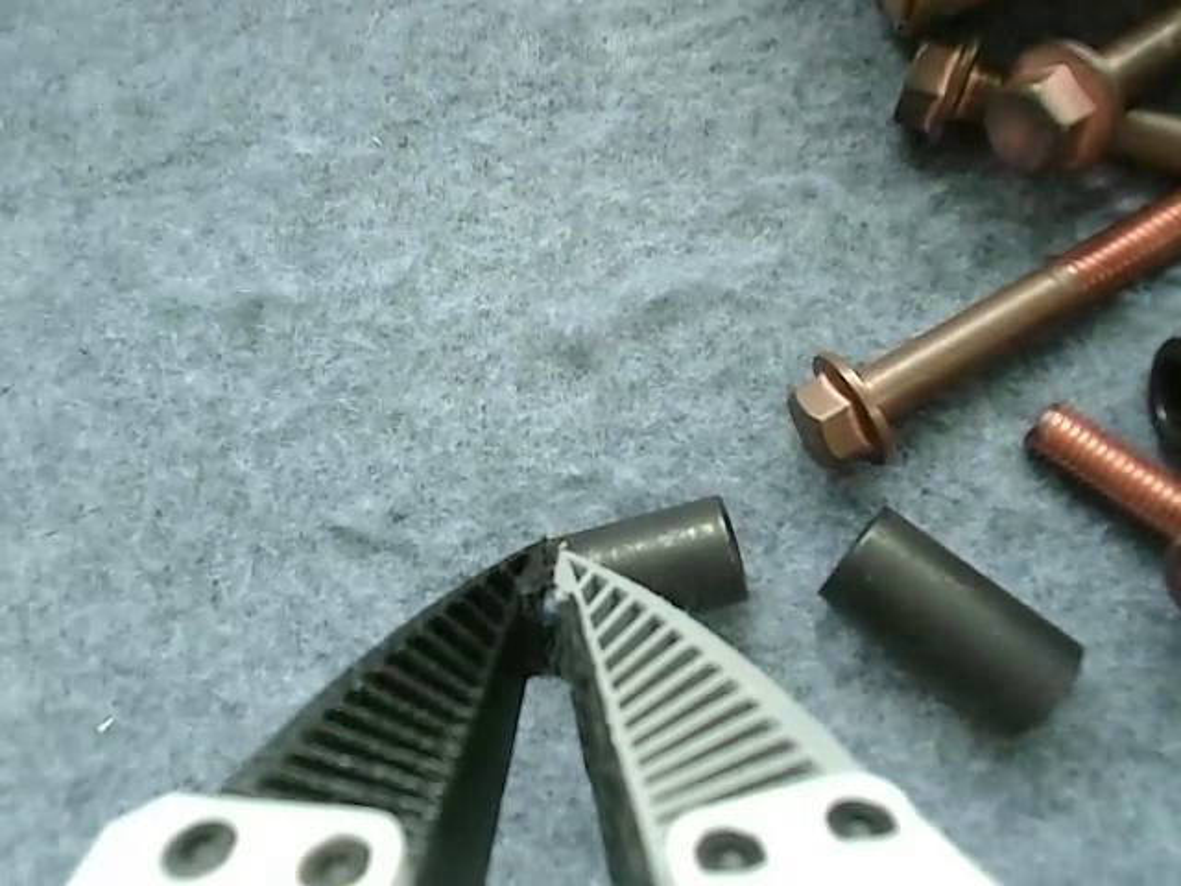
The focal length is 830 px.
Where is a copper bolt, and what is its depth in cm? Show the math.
Position in the image: (1056, 115)
Opposite edges: (1076, 43), (1106, 149)
Apparent size = sqrt((1106 - 1076)**2 + (149 - 43)**2) = 110 px
Physical size ~ 1.6 cm
Distance from the camera = focal length * physical size / apparent size = 830 * 1.6 / 110 = 12.1 cm
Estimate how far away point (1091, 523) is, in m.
0.133
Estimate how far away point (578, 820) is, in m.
0.143
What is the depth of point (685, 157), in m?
0.161
